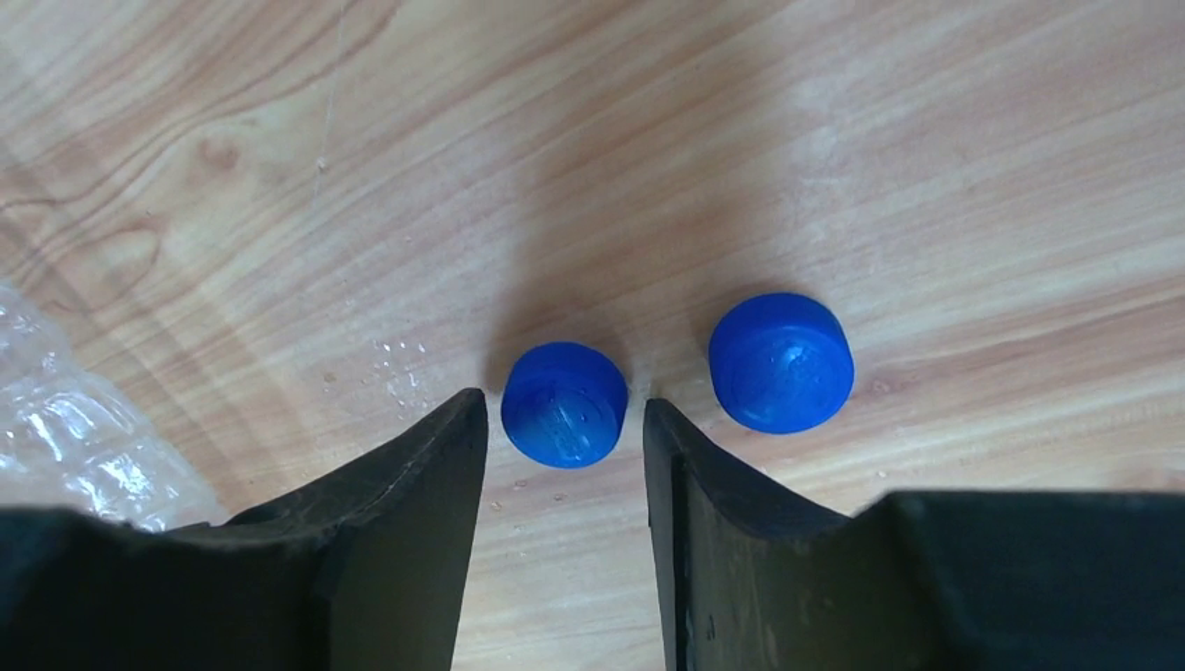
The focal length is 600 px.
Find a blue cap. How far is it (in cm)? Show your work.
Position in the image: (779, 355)
Endpoints: (763, 294), (797, 431)
Size in the image = sqrt((797 - 763)**2 + (431 - 294)**2) = 141 px
Actual size ~ 3.1 cm
Depth = focal length * actual size / size in the image = 600 * 3.1 / 141 = 13.2 cm
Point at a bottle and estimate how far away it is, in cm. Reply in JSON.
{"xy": [88, 460], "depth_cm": 18.9}
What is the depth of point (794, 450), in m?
0.150
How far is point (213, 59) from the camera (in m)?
0.123
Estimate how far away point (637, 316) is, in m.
0.138
